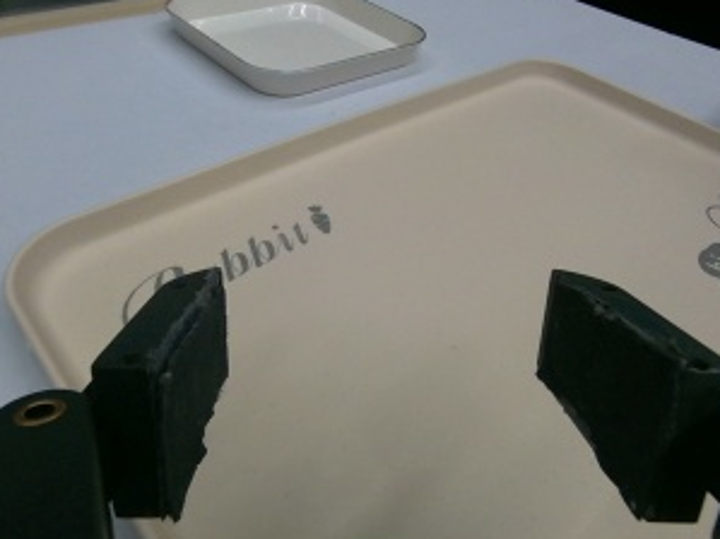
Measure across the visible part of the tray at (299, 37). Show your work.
True size ≈ 17.6 cm
Opposite edges: (186, 39), (422, 39)
Apparent size = 422 − 186 = 236 px
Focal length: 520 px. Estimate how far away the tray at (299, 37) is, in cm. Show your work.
Distance = focal length × true size / apparent size = 520 × 17.6 / 236 = 38.8 cm
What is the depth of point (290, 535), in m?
0.149
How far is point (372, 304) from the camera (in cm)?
21.6
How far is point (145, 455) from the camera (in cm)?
7.0
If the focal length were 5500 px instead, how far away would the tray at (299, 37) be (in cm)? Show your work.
Distance = focal length × true size / apparent size = 5500 × 17.6 / 236 = 410.2 cm
